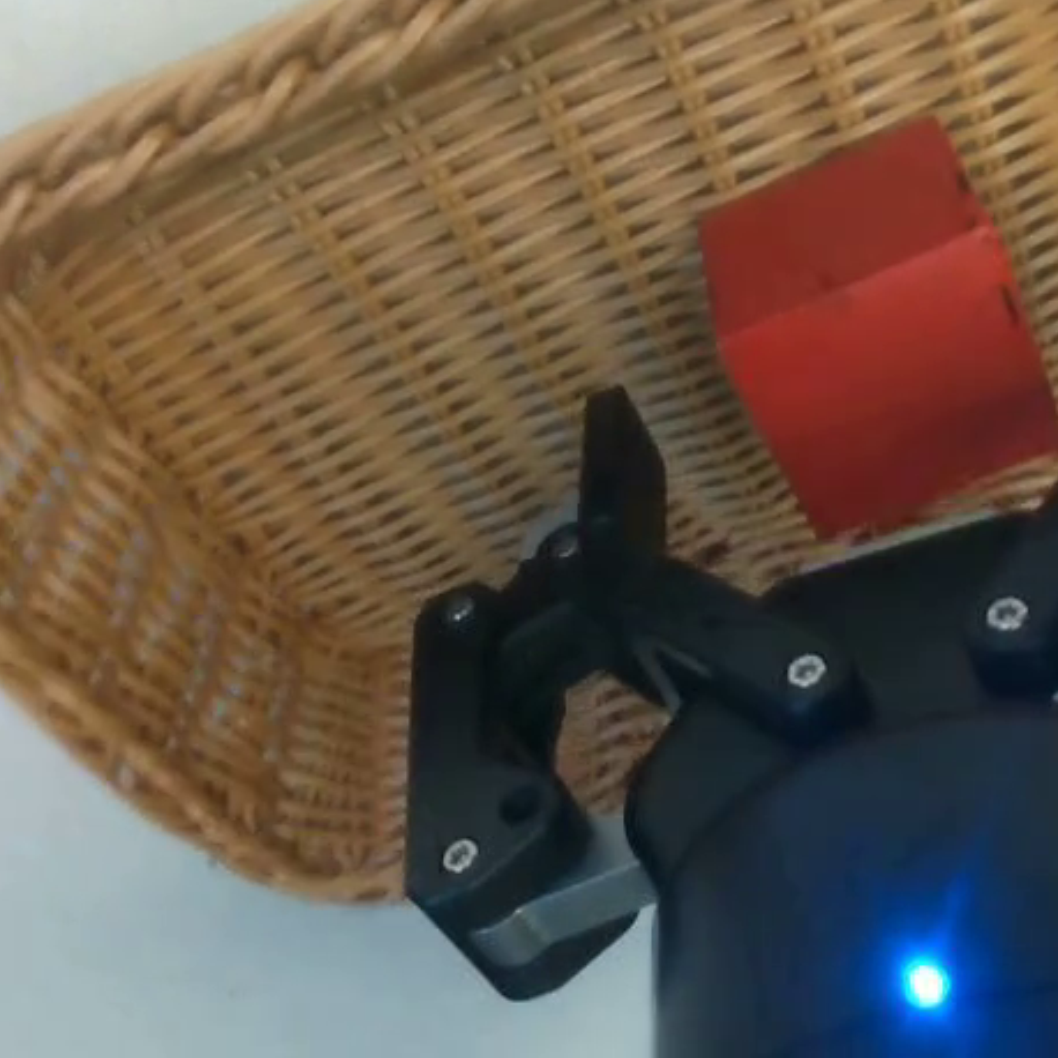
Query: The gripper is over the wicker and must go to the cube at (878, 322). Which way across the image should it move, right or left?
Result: right
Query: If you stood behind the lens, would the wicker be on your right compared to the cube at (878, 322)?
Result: no
